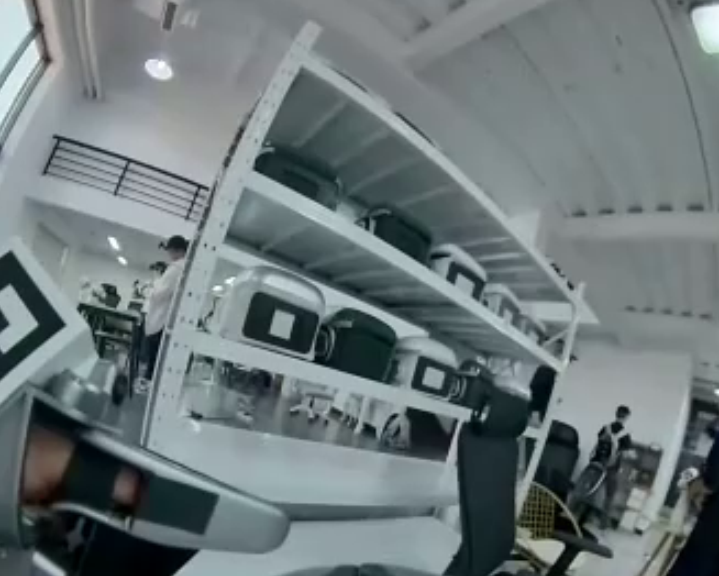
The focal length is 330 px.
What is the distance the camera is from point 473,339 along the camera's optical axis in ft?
6.151

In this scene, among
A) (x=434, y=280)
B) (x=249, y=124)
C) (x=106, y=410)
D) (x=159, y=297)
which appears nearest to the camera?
(x=106, y=410)

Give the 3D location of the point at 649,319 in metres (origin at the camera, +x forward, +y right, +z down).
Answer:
(3.526, 3.718, 0.156)

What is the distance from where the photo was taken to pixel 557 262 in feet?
11.259

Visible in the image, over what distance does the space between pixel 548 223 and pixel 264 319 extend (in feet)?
8.320

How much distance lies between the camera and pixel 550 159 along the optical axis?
7.455ft

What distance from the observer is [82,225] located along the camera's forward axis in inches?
232.31

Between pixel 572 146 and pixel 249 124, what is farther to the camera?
pixel 572 146

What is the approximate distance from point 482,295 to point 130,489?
155.9 cm

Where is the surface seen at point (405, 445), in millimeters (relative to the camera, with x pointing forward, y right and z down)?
(3754, 585, 1919)

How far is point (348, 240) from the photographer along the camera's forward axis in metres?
1.002

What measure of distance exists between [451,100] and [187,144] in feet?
17.620

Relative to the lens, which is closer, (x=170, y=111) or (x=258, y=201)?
(x=258, y=201)

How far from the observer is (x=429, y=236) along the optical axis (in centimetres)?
134.4

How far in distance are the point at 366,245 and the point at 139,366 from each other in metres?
2.777

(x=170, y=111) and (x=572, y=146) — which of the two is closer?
(x=572, y=146)

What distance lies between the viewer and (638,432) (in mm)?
3605

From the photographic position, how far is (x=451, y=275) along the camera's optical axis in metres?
1.399

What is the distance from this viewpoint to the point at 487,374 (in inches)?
63.07

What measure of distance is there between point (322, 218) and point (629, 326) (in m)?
4.805

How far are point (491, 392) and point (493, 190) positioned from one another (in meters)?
2.203

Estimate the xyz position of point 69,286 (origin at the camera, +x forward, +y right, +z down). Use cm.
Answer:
(654.6, -671.8, -47.9)

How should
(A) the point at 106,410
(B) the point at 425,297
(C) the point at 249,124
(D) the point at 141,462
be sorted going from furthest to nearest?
(B) the point at 425,297
(C) the point at 249,124
(A) the point at 106,410
(D) the point at 141,462
